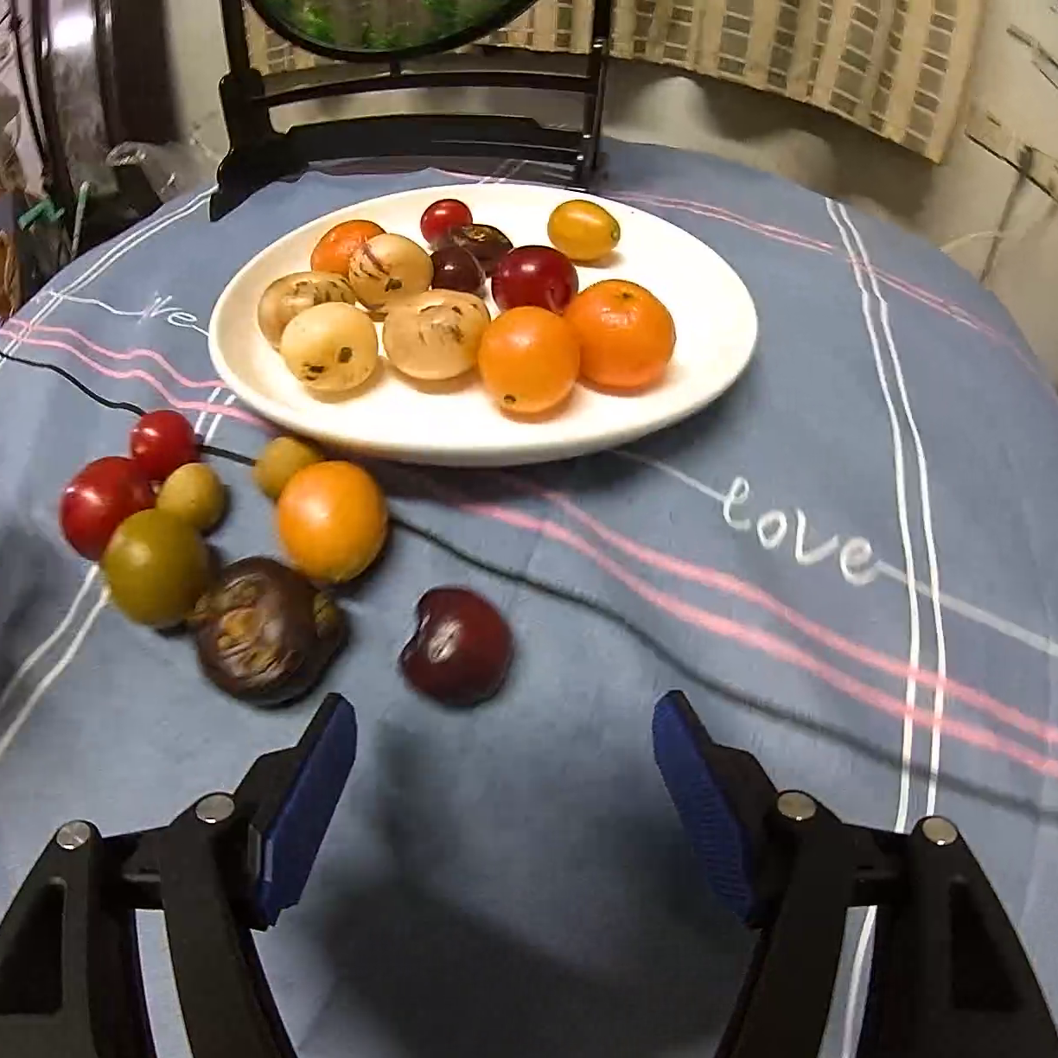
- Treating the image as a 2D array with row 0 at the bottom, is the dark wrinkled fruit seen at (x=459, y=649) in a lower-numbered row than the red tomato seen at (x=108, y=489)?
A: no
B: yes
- B
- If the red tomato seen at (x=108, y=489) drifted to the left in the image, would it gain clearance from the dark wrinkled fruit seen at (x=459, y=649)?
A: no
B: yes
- B
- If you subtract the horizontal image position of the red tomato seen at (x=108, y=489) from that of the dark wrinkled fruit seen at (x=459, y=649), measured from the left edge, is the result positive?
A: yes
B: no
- A
